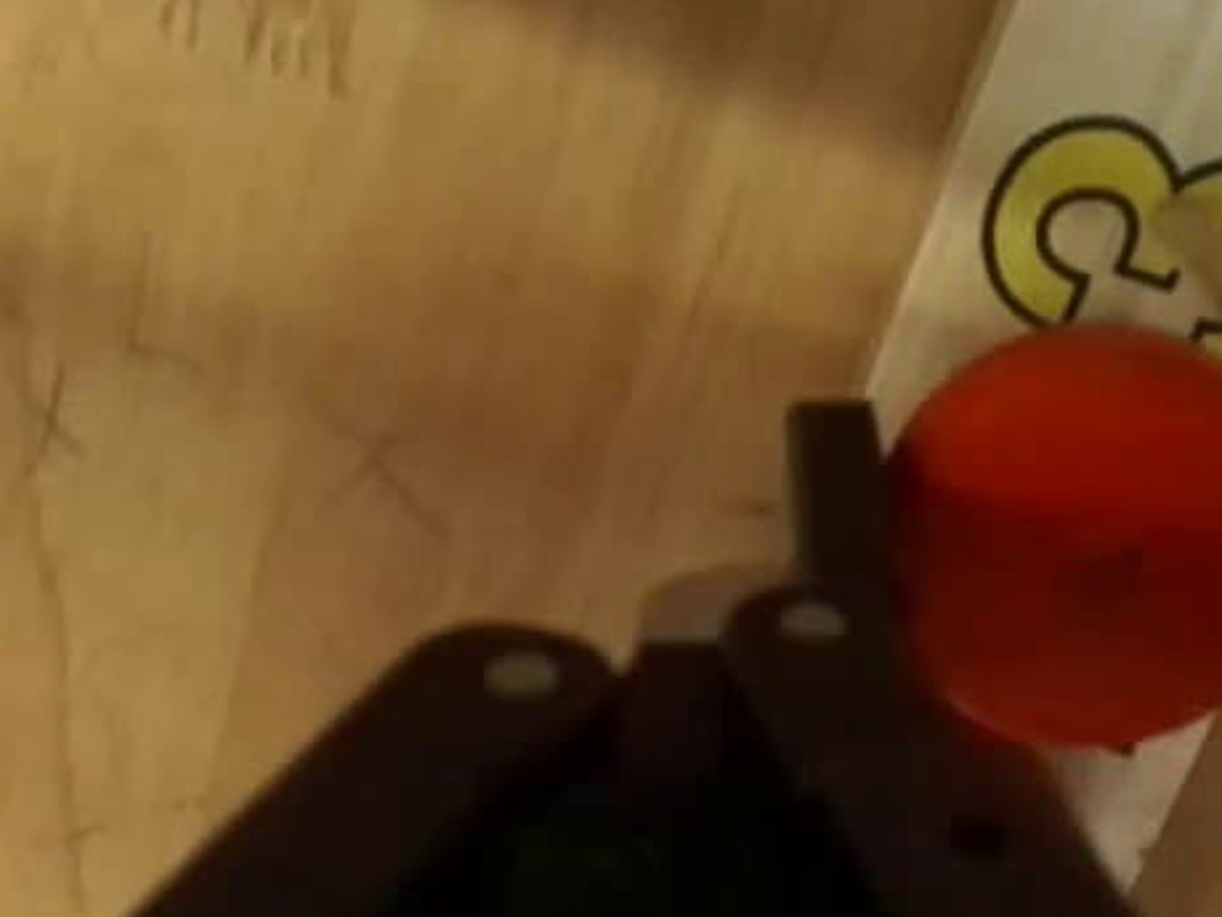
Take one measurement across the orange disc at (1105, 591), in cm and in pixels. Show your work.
Real size ≈ 3.6 cm
Endpoints: (1095, 324), (1112, 749)
Apparent size = √((1112 - 1095)² + (749 - 324)²) = 425 px
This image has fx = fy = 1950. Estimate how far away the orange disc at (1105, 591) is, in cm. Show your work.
Depth = focal length · real size / apparent size = 1950 · 3.6 / 425 = 16.5 cm
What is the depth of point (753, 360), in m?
0.231
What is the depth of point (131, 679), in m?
0.244
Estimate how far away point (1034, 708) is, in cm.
16.4
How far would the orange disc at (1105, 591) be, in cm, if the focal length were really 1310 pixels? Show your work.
Depth = focal length · real size / apparent size = 1310 · 3.6 / 425 = 11.1 cm
